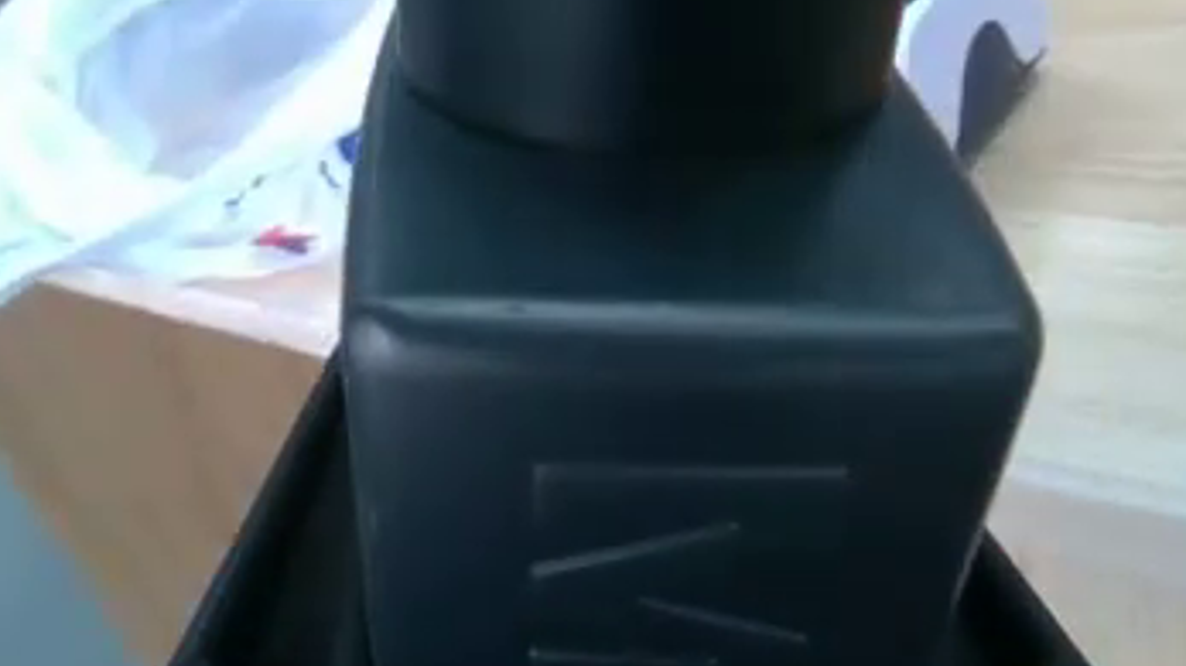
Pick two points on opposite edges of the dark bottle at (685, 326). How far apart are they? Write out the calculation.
Actual span ≈ 3.5 cm
Endpoints: (346, 326), (1037, 326)
Apparent span = 1037 − 346 = 691 px
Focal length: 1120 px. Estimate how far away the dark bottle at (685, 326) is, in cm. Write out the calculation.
Distance = focal length × actual span ÷ apparent span = 1120 × 3.5 ÷ 691 = 5.7 cm
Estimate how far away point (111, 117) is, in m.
0.563
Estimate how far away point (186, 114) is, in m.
0.604
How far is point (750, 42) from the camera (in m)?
0.061
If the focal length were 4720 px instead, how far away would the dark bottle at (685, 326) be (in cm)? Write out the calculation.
Distance = focal length × actual span ÷ apparent span = 4720 × 3.5 ÷ 691 = 23.9 cm
